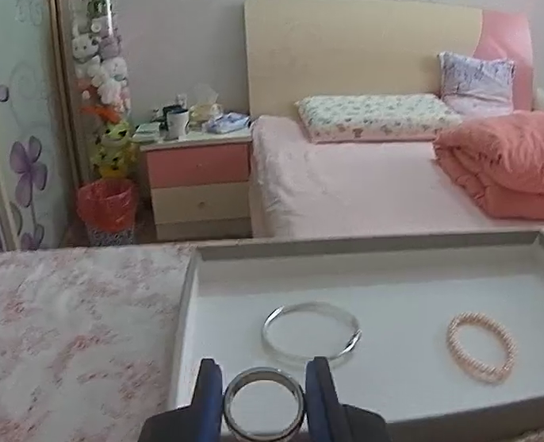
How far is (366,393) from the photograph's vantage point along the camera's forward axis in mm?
285

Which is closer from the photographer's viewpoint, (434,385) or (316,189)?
(434,385)

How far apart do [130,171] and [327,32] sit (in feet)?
3.634

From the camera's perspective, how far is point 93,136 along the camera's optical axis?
210.4 cm

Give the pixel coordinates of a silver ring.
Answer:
(264,406)

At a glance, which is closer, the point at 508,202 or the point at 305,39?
the point at 508,202

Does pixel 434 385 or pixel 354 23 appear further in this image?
pixel 354 23

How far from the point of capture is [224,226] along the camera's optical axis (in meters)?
2.154

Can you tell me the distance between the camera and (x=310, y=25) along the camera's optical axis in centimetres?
212.6

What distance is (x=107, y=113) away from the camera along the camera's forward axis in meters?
2.077

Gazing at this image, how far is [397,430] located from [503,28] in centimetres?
251.9

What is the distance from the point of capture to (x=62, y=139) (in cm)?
215.0

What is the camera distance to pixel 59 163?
2.097m

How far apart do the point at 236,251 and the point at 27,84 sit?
172.4 centimetres

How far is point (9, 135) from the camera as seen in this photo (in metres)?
1.572

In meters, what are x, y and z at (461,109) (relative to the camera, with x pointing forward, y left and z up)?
(2.080, -0.864, 0.521)

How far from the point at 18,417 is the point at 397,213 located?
1.155m

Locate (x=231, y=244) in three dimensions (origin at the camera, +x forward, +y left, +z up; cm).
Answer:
(40.7, 3.3, -2.0)
